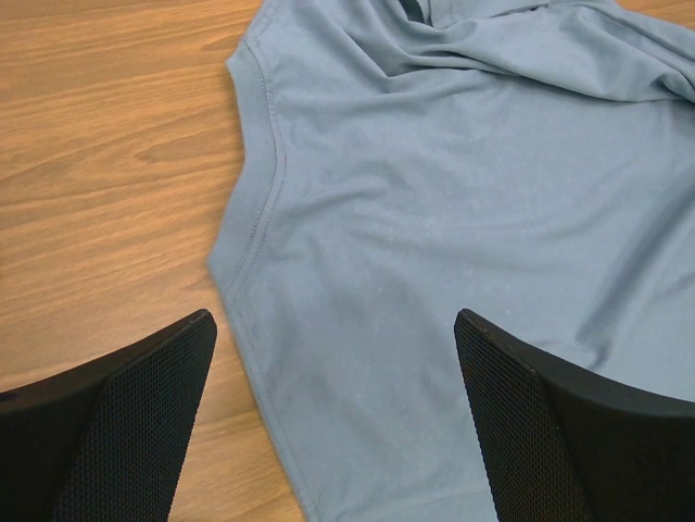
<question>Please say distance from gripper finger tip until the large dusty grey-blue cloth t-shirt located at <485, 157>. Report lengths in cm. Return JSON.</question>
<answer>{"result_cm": 23.0}</answer>
